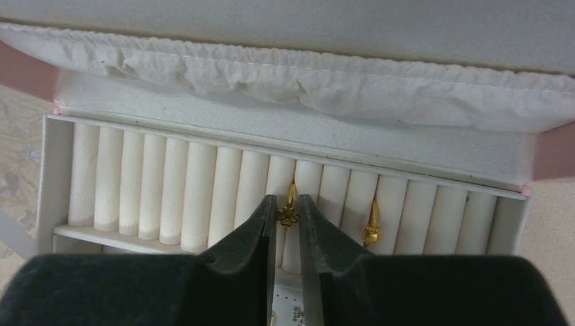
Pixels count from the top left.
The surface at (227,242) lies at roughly 9cm from the camera.
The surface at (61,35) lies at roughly 10cm from the camera.
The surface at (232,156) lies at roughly 16cm from the camera.
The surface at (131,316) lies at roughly 3cm from the camera.
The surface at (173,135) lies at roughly 14cm from the camera.
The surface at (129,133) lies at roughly 16cm from the camera.
